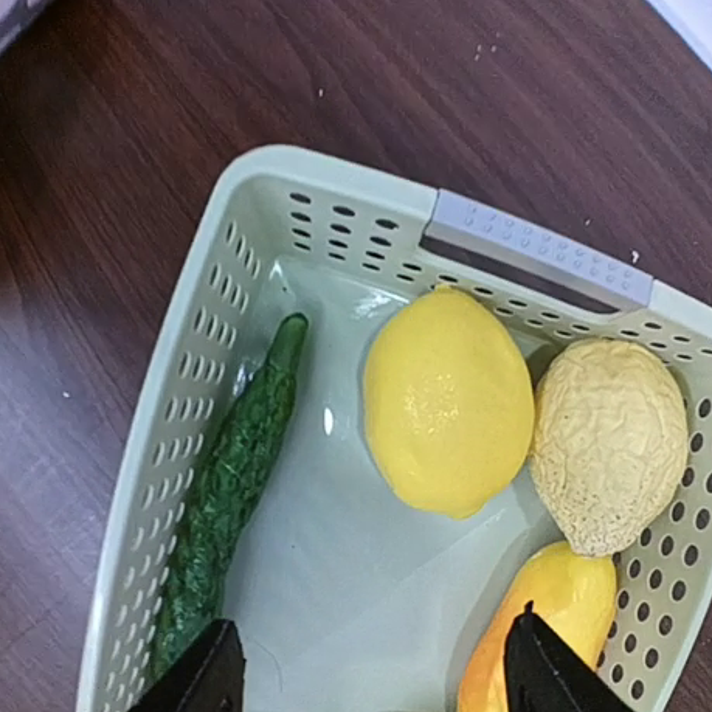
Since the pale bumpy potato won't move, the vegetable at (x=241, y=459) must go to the right in the image to meet it.
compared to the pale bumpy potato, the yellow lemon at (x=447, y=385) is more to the left in this shot.
